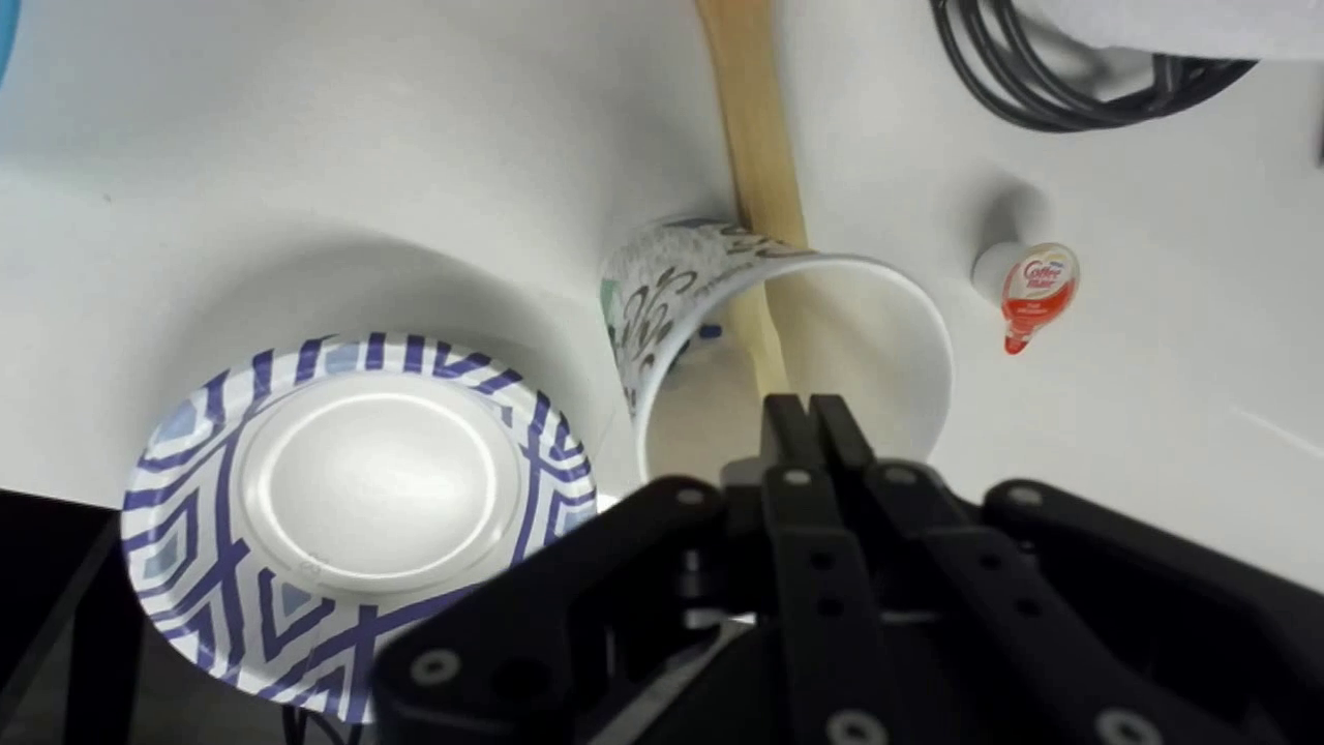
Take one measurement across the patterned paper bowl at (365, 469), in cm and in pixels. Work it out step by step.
Physical size ≈ 14.0 cm
Edges: (179, 650), (493, 361)
Apparent size = √((493 - 179)² + (650 - 361)²) = 427 px
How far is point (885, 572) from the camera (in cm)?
11.6
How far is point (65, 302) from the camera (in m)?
0.240
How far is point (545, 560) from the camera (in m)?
0.104
